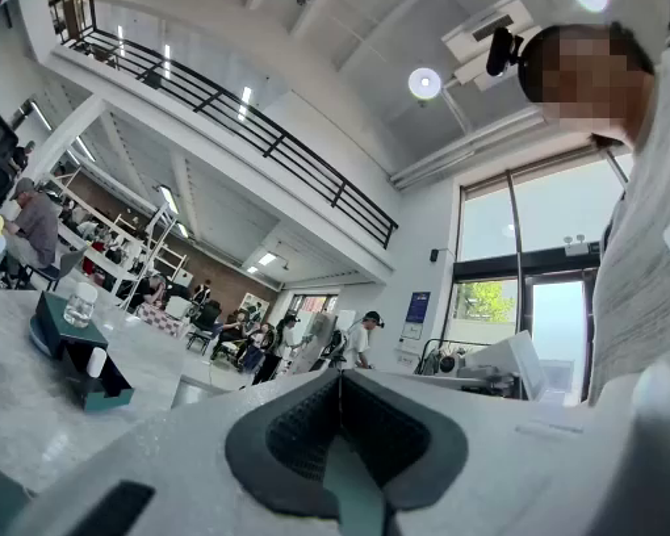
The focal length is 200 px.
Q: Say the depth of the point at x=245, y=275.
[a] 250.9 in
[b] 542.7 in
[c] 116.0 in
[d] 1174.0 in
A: [a]
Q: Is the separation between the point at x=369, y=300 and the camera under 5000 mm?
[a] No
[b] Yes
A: [b]
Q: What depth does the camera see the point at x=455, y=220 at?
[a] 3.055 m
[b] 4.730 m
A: [a]
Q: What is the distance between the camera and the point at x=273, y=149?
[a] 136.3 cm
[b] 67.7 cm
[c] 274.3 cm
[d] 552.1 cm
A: [c]
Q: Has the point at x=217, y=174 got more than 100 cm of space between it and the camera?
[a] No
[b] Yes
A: [b]
